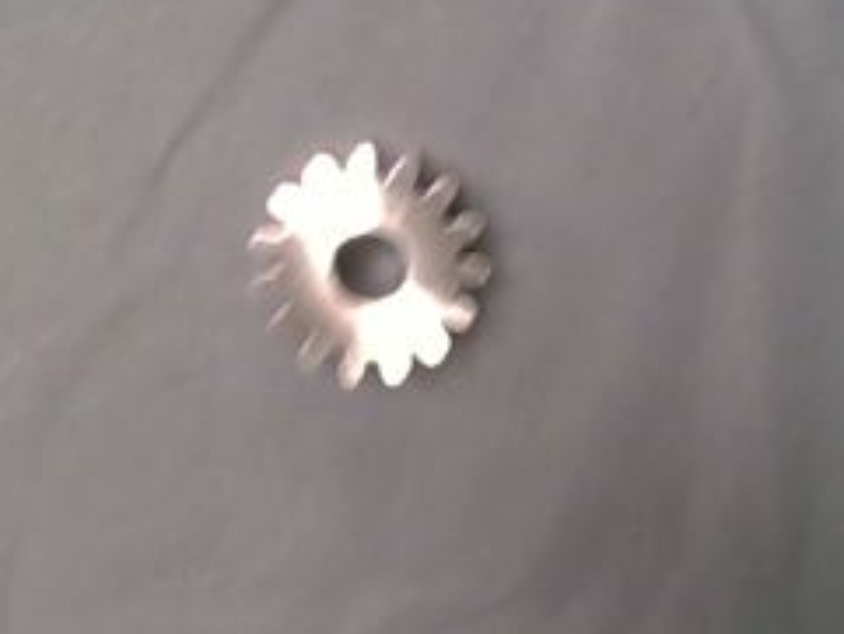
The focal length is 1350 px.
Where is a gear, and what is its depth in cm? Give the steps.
Pixel: (376, 267)
Opposite edges: (303, 169), (441, 359)
Span in the image = √((441 − 303)² + (359 − 169)²) = 235 px
Physical span ≈ 5.1 cm
Depth = focal length × physical span ÷ span in the image = 1350 × 5.1 ÷ 235 = 29.3 cm
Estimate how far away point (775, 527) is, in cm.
33.2
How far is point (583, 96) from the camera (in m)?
0.312
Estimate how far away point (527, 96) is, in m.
0.312
